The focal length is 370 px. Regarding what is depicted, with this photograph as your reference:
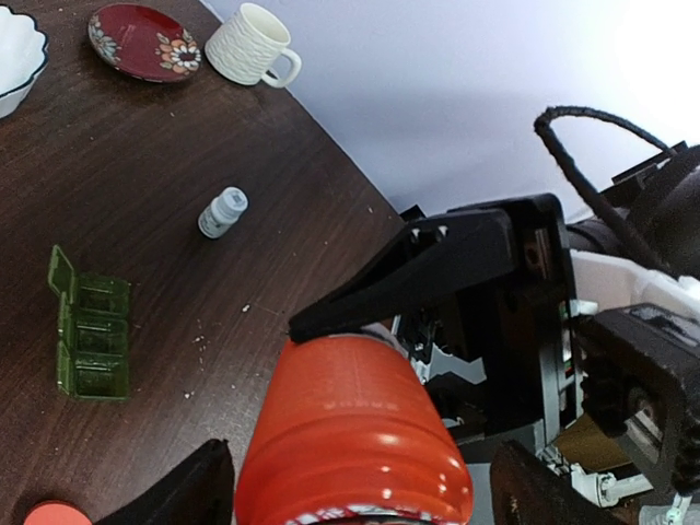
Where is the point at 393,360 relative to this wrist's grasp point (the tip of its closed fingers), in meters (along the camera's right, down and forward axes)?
(0.009, -0.028, 0.011)

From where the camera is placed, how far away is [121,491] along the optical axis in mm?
185

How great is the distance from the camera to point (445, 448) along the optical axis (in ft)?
0.220

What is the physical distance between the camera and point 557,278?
12.5cm

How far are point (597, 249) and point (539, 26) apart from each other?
19.93 inches

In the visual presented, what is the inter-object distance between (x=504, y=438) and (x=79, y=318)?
26.8 cm

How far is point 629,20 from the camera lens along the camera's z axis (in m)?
0.377

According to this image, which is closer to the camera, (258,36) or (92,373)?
(92,373)

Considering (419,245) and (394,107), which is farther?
(394,107)

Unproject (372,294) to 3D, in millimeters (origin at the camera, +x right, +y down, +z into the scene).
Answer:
(4, 7, 116)

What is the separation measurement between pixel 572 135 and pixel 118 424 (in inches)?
27.91

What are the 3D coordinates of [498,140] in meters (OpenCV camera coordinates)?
(0.236, -0.227, 0.571)

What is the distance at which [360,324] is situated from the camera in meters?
0.116

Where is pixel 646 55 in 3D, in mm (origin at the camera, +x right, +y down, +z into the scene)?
(467, -355, 400)

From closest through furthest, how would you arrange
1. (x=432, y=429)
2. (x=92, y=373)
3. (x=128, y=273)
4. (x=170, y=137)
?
(x=432, y=429) < (x=92, y=373) < (x=128, y=273) < (x=170, y=137)

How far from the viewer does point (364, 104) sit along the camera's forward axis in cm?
59.2

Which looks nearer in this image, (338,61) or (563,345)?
(563,345)

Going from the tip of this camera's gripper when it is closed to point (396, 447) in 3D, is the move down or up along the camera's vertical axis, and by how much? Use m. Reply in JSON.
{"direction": "up", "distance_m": 0.021}

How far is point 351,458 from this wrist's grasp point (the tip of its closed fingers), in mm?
40

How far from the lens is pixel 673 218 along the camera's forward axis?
4.60 inches

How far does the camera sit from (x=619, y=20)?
38.4 centimetres

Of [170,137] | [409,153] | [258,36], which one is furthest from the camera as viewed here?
[409,153]

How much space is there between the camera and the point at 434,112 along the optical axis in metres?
0.573

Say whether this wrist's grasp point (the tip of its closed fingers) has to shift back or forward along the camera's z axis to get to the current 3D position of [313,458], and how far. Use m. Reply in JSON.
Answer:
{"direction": "back", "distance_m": 0.033}

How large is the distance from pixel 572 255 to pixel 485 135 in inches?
20.52

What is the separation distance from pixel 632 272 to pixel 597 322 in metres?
0.028

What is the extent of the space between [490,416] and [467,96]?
548 mm
